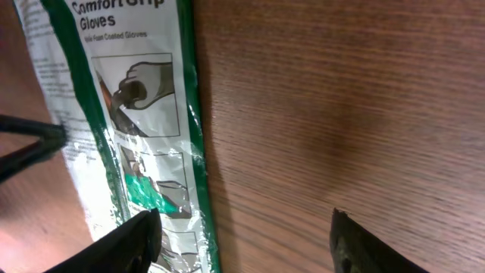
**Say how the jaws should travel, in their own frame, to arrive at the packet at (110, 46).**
6.2 centimetres to the left, then 6.1 centimetres up, then 5.2 centimetres forward.

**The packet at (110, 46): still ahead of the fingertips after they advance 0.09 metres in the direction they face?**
No.

